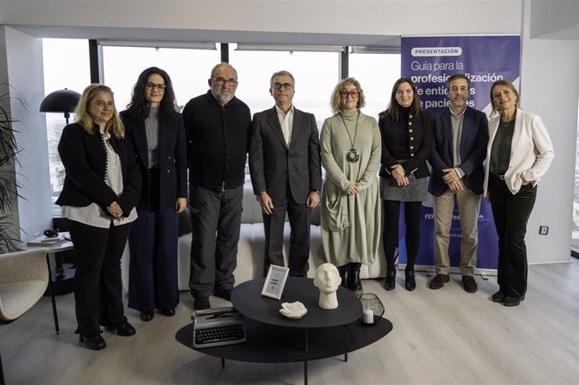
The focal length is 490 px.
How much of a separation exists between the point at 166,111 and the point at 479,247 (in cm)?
293

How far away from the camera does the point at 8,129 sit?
12.1 feet

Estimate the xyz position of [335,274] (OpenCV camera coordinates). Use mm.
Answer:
(233, 420, 2479)

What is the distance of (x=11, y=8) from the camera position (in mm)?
3977

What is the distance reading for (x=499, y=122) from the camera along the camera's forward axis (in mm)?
3580

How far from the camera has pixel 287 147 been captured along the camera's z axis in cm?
346

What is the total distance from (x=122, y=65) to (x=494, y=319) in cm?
411

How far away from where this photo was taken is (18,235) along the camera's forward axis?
4.14m

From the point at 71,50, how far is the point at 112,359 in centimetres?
334

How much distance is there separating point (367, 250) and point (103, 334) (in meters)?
1.94

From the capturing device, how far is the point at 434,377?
101 inches

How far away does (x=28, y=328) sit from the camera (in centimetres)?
320

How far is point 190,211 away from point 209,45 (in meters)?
2.17

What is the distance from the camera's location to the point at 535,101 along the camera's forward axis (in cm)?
444

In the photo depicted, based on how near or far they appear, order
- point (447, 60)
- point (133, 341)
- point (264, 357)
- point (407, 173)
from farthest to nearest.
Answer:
point (447, 60) > point (407, 173) > point (133, 341) > point (264, 357)

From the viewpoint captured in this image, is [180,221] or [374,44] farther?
[374,44]

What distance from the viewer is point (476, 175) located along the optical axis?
3.79 meters

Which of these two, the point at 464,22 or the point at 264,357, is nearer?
the point at 264,357

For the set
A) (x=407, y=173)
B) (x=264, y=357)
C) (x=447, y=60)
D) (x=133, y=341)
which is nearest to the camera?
(x=264, y=357)

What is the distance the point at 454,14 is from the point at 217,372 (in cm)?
367

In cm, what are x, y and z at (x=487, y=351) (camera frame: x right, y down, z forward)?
(117, 94, 287)

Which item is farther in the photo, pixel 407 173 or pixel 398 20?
pixel 398 20

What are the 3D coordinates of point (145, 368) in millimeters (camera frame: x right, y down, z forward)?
(-790, 968, 2666)
